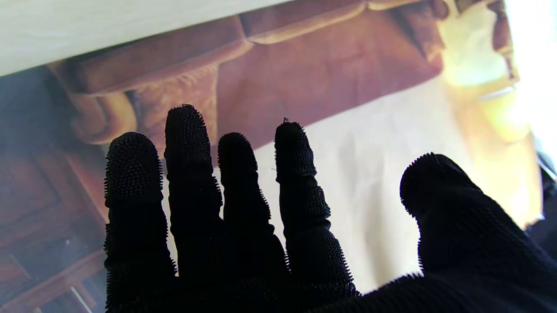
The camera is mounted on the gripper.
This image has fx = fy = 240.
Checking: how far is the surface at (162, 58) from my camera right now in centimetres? 62.4 centimeters
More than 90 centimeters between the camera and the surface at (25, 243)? no
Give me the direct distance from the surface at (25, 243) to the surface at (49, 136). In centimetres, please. 24.6 centimeters
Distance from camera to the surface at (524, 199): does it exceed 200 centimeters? no
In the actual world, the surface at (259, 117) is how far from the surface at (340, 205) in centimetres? 41.3 centimeters
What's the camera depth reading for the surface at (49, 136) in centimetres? 50.9 centimeters
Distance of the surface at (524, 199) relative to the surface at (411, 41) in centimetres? 87.1 centimeters
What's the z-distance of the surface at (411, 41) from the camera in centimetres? 80.4 centimeters
